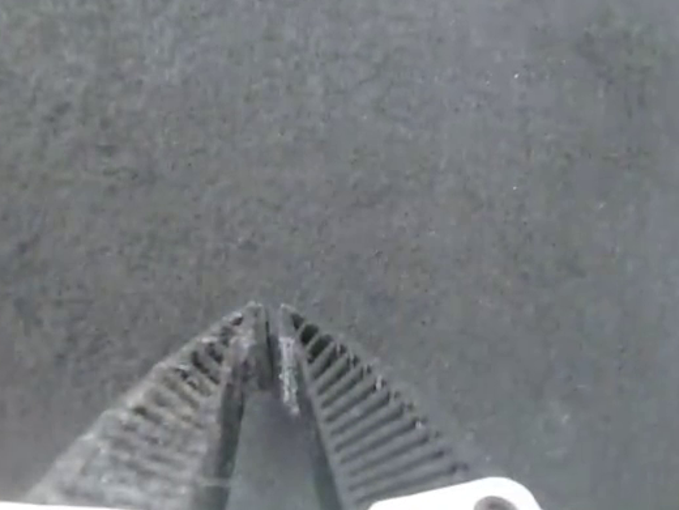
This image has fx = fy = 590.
Can you tell how far the spot at (363, 263) is from the camera? Roughly is fine. -> 14 cm
how far away is the spot at (533, 136) from the camera in this shot
Roughly is fine. -> 15 cm
Depth reading at the spot at (596, 262)? Roughly is fine. -> 15 cm
How far is the spot at (496, 178) from where the picture was taken? Roughly is fine. -> 14 cm
Along the viewing direction, how far away is the spot at (173, 449)? Roughly is fine. -> 9 cm
